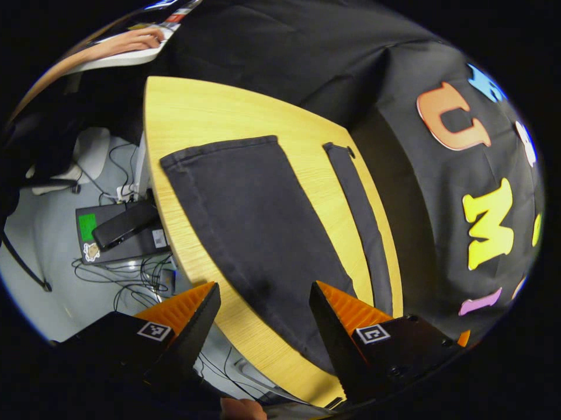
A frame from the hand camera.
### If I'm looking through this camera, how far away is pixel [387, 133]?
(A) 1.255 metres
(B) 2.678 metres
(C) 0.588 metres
C

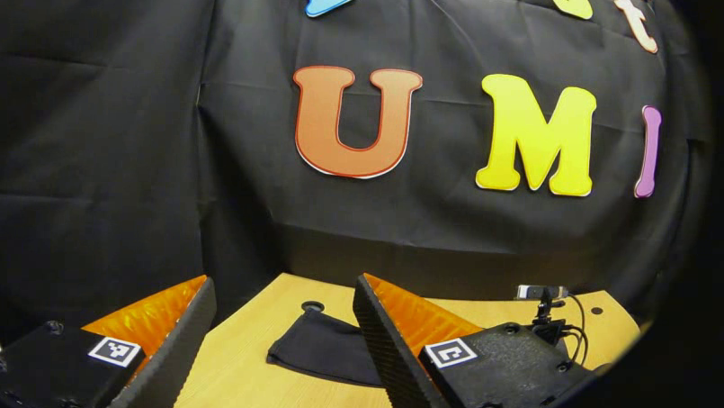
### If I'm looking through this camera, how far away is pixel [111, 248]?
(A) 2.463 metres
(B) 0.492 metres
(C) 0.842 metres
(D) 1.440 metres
B

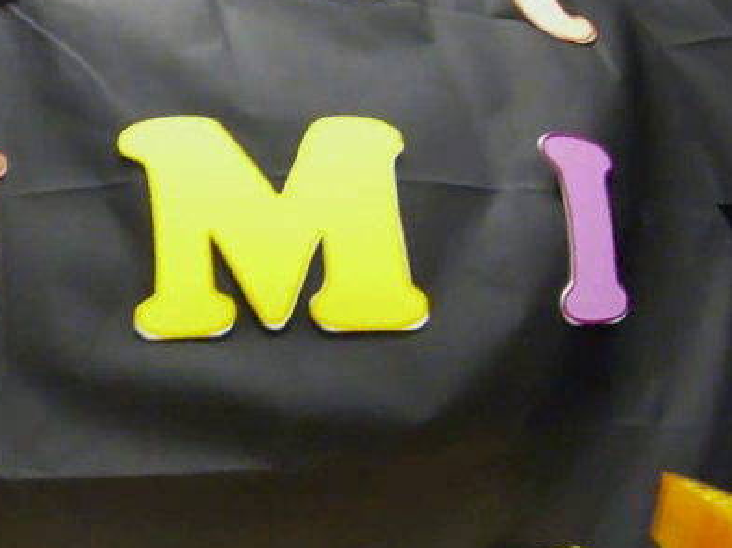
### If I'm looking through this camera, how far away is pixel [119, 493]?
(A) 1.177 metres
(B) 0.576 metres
B

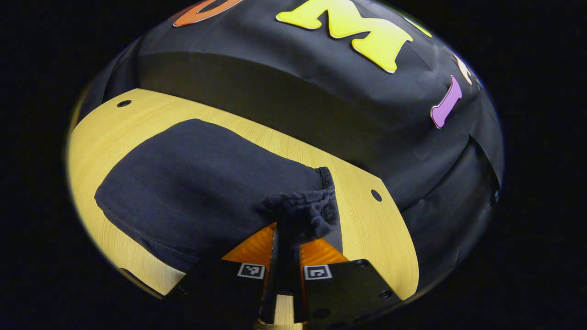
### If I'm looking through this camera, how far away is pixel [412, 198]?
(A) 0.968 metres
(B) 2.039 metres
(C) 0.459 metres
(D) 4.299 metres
C

